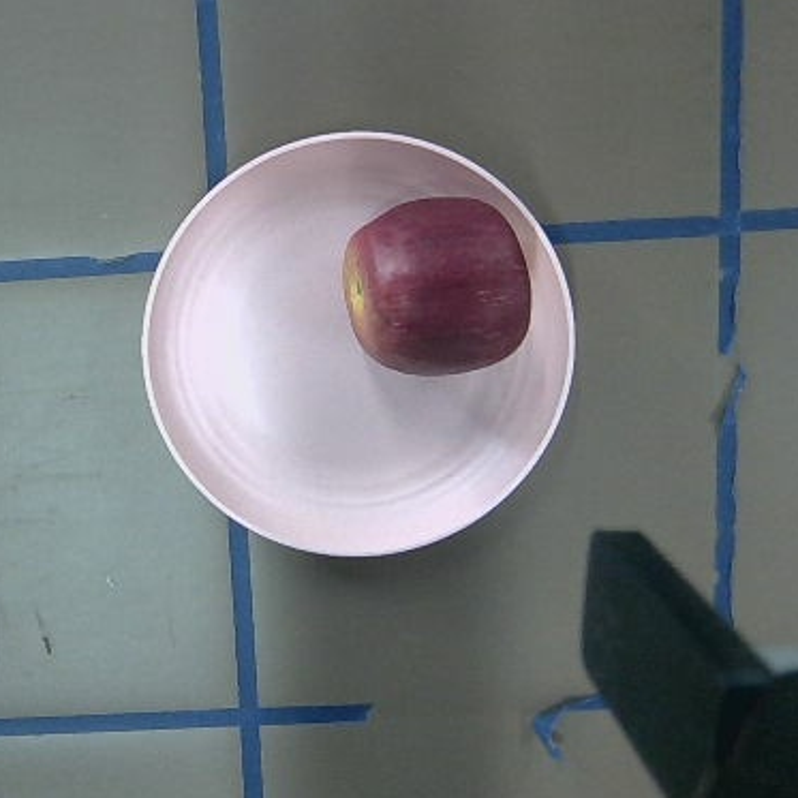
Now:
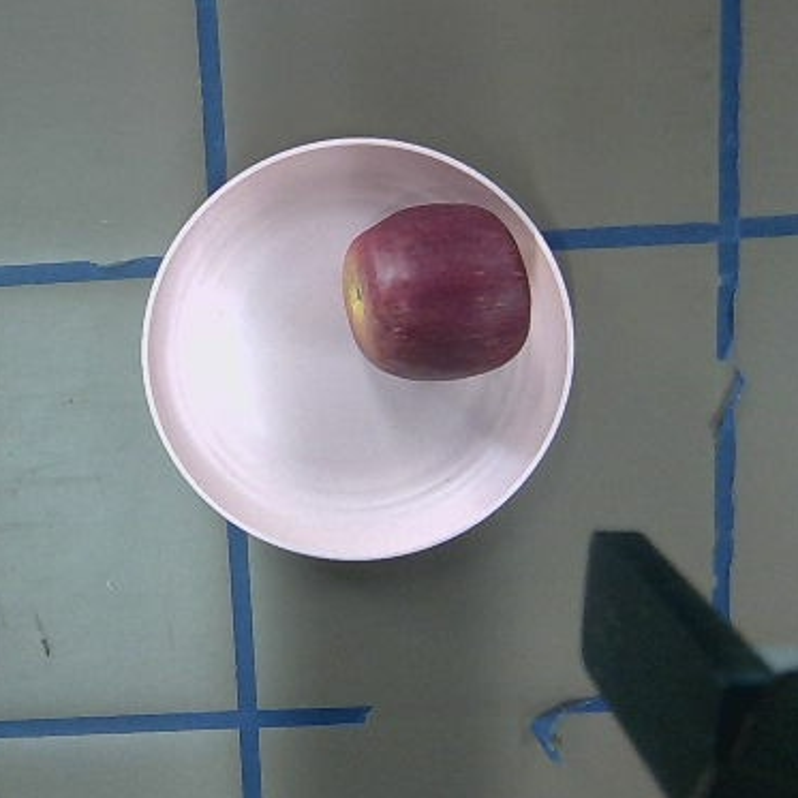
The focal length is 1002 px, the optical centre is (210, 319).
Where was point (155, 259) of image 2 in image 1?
[155, 255]
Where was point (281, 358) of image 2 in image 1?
[281, 353]
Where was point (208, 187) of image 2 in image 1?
[208, 181]
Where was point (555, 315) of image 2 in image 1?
[555, 309]
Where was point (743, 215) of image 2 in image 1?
[744, 208]
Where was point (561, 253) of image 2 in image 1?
[562, 247]
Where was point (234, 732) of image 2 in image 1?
[235, 730]
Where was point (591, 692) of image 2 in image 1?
[591, 690]
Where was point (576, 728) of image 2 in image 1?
[577, 726]
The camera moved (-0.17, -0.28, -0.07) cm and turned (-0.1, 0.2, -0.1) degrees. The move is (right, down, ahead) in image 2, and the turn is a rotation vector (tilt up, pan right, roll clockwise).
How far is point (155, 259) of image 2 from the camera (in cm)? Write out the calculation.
In image 1: (155, 255)
Lens distortion: small
With the camera's turn undone = (155, 255) rotated by (0.1, -0.2, 0.1) degrees = (152, 253)
Disparity in y = 253 - 259 = -6 px, too small to triangulate
Estimated depth ≈ 48.0 cm
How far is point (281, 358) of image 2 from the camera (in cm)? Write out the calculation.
In image 1: (281, 353)
Lens distortion: small
With the camera's turn undone = (281, 353) rotated by (0.1, -0.2, 0.1) degrees = (277, 351)
Disparity in y = 351 - 358 = -7 px, too small to triangulate
Estimated depth ≈ 47.8 cm
